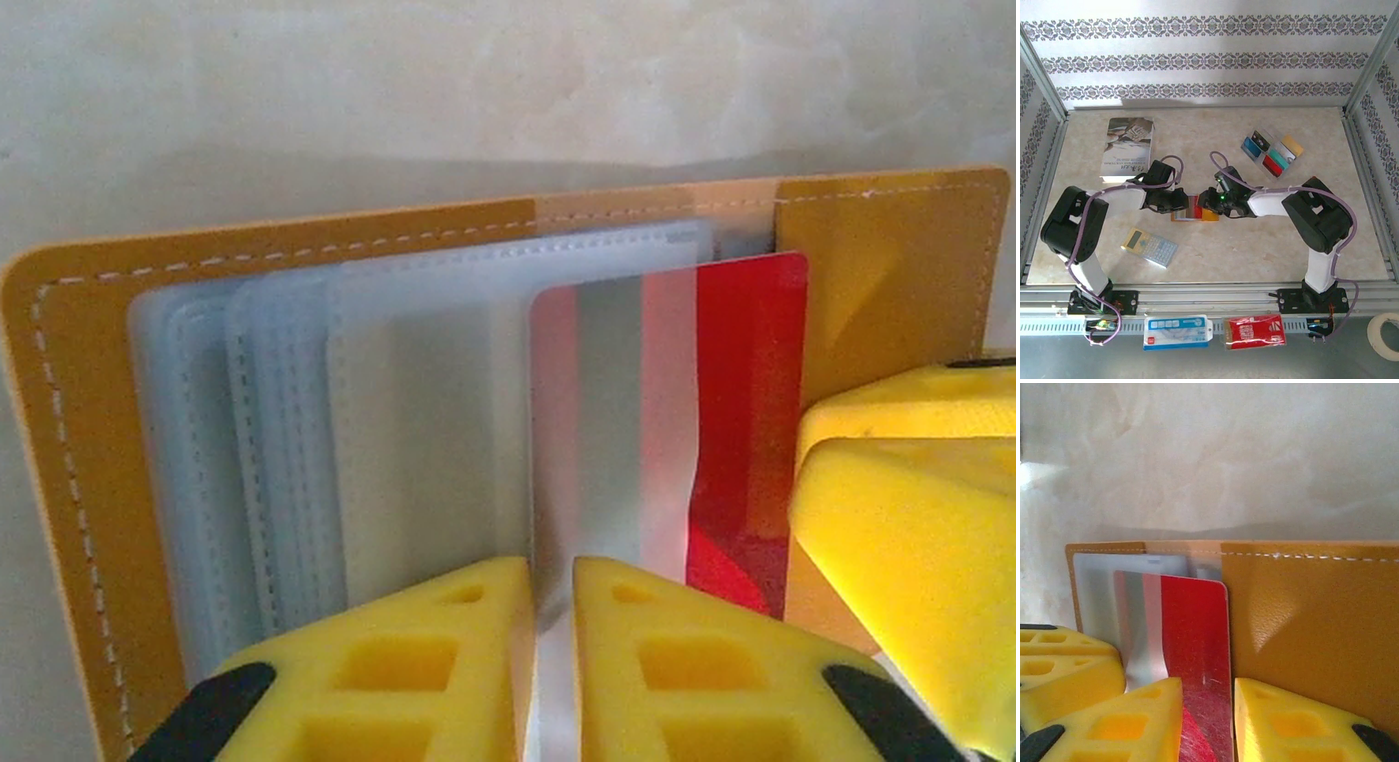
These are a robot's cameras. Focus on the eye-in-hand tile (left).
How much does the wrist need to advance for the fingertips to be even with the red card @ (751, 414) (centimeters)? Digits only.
2.8
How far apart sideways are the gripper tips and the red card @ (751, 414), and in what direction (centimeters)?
right: 3.2
